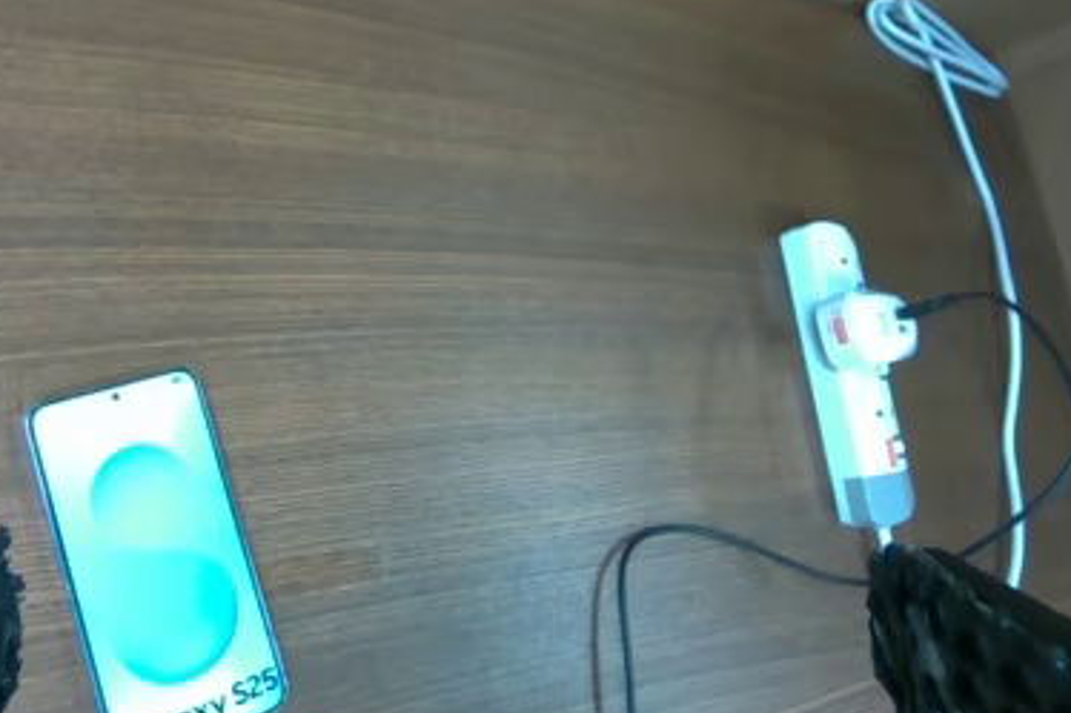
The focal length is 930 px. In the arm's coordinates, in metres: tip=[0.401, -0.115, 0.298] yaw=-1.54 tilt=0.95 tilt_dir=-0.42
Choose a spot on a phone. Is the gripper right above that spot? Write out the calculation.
Phone: at (178, 634)
Spot straight below the gripper: (23, 605)
Error right in the image ≈ 0.057 m
Error up in the image ≈ -0.010 m
Image right, in the arm's axes = (cos(yaw), sin(yaw)) = (cos(-1.54), sin(-1.54)) = (0.031, -1.000)
Image up, in the arm's axes = (-sin(yaw), cos(yaw)) = (1.000, 0.031)
Move = error right · image right + error up · image up = 0.057 · (0.031, -1.000) + (-0.010) · (1.000, 0.031) = (-0.008, -0.057) m
Target = tip + move = (0.401, -0.115) + (-0.008, -0.057) = (0.393, -0.172) m
Distance to move = √((-0.008)² + (-0.057)²) = 0.058 m
Lined up (within 0.02 m)? 0.058 ≥ 0.02, so no
